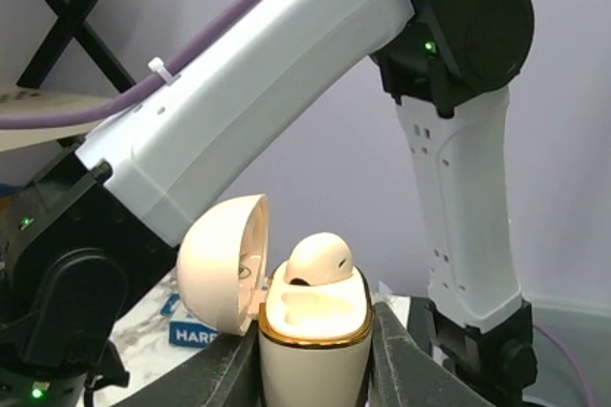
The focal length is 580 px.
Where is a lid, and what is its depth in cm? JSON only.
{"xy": [224, 251], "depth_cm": 10.9}
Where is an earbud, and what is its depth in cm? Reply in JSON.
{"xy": [321, 259], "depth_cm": 12.3}
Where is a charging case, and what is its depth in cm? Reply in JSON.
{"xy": [315, 329], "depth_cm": 11.0}
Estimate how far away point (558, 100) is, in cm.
72.1
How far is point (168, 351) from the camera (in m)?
0.637
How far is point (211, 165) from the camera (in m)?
0.280
